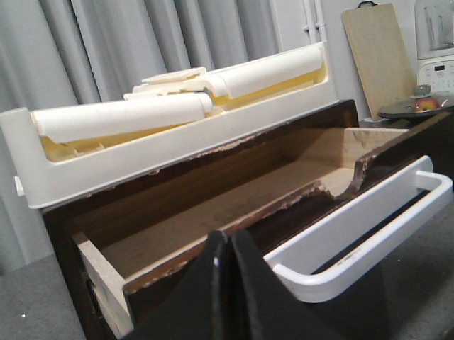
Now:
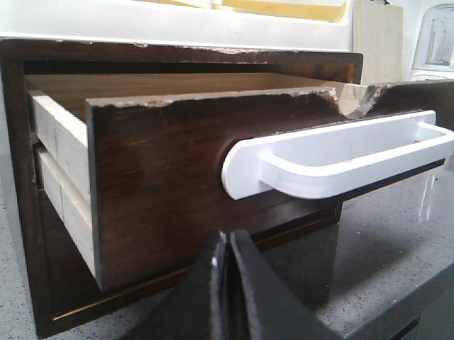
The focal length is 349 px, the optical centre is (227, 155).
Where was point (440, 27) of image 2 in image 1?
[434, 12]
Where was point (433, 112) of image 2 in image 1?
[427, 157]
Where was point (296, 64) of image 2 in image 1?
[292, 132]
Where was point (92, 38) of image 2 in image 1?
[114, 180]
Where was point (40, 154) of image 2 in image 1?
[94, 288]
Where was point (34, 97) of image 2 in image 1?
[79, 246]
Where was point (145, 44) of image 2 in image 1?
[158, 170]
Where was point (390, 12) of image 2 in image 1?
[380, 12]
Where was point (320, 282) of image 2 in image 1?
[371, 328]
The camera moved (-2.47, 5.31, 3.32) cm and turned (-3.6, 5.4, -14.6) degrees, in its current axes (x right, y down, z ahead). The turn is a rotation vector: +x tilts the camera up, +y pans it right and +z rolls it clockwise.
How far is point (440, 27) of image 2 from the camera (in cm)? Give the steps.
In image 1: (434, 12)
Lens distortion: small
Corrected for the turn = (434, 12) rotated by (3.6, -5.4, 14.6) degrees = (427, 46)
Parallax in y = 46 - 27 = 19 px
Pixels from centre = 46 - 155 = -109 px
Depth = (focal length × move down - pixels from centre × move ahead) / parallax = (349 × 5.31 - (-109) × 3.32) / 19 = (1853.19 - (-361.88)) / 19 = 2215.07 / 19 = 116.6 cm
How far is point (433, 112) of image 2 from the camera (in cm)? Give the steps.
In image 1: (427, 157)
Lens distortion: small
Corrected for the turn = (427, 157) rotated by (3.6, -5.4, 14.6) degrees = (381, 180)
Parallax in y = 180 - 112 = 68 px
Pixels from centre = 180 - 155 = 25 px
Depth = (focal length × move down - pixels from centre × move ahead) / parallax = (349 × 5.31 - 25 × 3.32) / 68 = (1853.19 - 83) / 68 = 1770.19 / 68 = 26.0 cm
